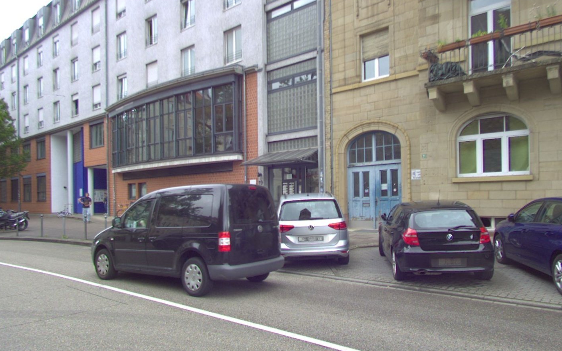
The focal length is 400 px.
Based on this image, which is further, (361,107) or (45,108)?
(45,108)

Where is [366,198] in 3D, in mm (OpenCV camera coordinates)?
(3302, 875, 15341)

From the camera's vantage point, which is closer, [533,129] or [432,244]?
[432,244]

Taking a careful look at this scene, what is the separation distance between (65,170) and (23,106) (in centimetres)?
916

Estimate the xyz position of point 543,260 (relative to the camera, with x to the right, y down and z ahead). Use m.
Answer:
(4.48, 1.41, 6.83)

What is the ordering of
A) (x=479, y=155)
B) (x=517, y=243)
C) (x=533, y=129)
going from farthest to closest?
1. (x=479, y=155)
2. (x=533, y=129)
3. (x=517, y=243)

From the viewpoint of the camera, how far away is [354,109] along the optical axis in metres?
15.5

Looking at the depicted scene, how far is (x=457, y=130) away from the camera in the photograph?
12.7 m

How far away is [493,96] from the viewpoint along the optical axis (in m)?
12.1

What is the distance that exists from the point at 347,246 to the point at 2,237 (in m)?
16.8

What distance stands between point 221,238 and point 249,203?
731 mm

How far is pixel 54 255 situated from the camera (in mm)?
12050

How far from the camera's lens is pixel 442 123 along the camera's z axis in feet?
42.6

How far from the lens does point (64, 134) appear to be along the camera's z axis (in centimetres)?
3390

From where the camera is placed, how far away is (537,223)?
715 cm

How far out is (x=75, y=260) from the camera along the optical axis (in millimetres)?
10843

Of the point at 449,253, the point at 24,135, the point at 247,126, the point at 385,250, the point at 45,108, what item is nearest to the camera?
the point at 449,253

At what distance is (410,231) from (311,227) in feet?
7.13

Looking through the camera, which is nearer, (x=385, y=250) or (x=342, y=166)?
(x=385, y=250)

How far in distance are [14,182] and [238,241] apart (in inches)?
1744

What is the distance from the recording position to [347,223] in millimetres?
8676

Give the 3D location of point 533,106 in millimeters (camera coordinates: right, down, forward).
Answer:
(7070, -1877, 11384)

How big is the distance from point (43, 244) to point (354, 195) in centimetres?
1268
